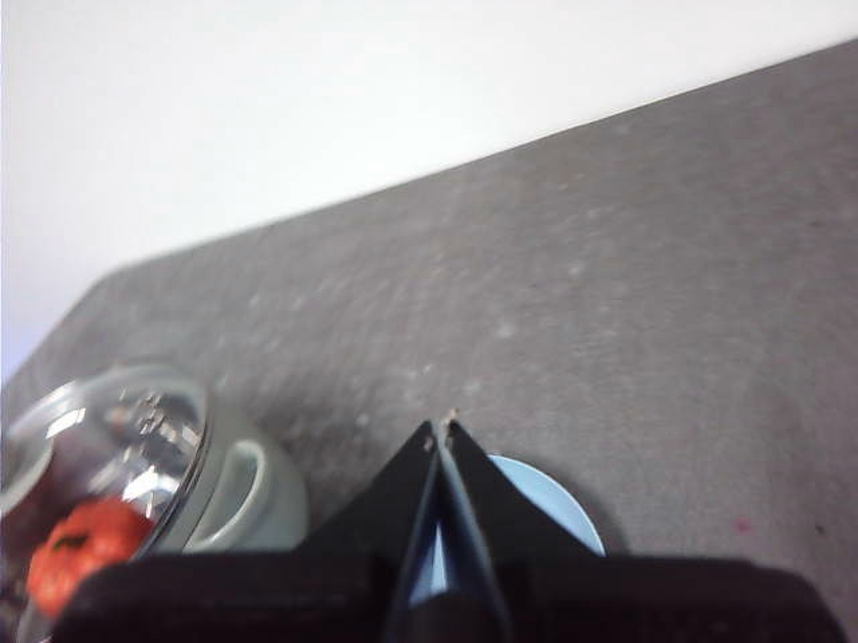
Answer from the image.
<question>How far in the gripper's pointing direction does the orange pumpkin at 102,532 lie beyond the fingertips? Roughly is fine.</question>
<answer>Roughly 19 cm</answer>
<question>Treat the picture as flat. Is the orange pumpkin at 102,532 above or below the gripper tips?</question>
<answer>Below</answer>
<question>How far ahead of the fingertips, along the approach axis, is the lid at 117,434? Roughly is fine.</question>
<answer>Roughly 28 cm</answer>
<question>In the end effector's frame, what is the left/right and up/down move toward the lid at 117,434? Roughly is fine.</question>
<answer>24 cm to the left / 17 cm down</answer>
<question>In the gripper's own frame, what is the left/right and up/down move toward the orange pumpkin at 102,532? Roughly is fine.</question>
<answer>21 cm to the left / 19 cm down</answer>
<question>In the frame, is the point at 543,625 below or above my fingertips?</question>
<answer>Below</answer>
